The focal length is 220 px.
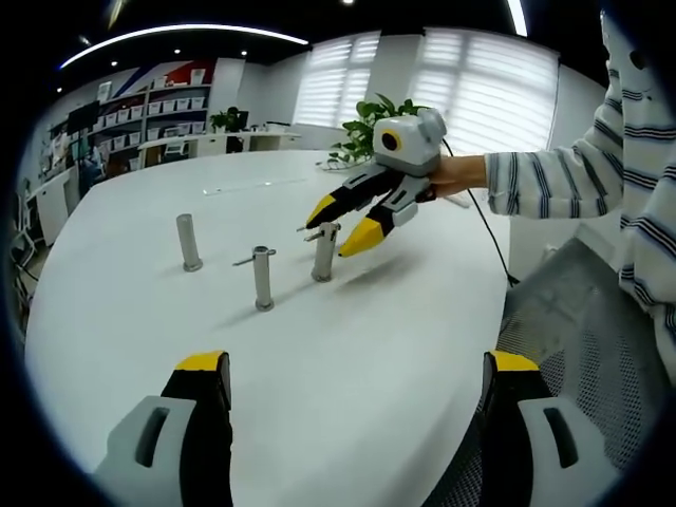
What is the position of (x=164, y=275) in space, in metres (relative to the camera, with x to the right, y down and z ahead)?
(-0.225, 0.020, 0.196)

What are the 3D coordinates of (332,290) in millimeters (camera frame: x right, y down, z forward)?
(-23, 36, 246)

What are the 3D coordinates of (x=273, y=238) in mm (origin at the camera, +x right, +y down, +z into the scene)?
(-118, -30, 314)

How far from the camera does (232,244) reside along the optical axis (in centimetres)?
27.9

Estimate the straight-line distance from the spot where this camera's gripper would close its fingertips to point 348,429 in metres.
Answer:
0.061

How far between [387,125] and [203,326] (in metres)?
0.277

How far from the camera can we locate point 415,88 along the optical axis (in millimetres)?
2087

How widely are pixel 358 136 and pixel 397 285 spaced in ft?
2.416

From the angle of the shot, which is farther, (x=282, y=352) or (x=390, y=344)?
(x=390, y=344)

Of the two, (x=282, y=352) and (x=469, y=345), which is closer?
(x=282, y=352)

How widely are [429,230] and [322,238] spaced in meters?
0.317

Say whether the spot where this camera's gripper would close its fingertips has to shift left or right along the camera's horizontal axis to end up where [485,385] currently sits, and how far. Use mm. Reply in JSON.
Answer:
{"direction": "right", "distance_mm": 62}

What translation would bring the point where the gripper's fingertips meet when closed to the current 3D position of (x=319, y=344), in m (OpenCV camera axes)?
(-0.033, 0.016, 0.067)

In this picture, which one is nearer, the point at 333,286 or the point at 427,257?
the point at 333,286

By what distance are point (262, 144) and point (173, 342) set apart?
3.807 metres

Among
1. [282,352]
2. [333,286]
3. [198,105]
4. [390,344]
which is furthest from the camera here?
[198,105]

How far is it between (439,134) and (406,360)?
0.783ft

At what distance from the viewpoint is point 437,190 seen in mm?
278

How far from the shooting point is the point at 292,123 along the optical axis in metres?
3.681

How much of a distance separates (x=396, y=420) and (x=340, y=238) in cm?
27.4

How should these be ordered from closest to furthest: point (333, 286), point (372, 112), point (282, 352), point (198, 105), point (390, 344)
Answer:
1. point (282, 352)
2. point (390, 344)
3. point (333, 286)
4. point (372, 112)
5. point (198, 105)

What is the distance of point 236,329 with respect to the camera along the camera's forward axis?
0.567ft

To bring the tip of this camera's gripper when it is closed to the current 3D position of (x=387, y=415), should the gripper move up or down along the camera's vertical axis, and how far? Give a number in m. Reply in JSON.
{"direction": "down", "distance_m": 0.059}

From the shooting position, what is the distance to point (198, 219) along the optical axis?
317mm

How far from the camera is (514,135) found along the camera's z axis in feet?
5.260

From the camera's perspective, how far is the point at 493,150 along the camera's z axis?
1814mm

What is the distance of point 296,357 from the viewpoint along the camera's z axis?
0.546 feet
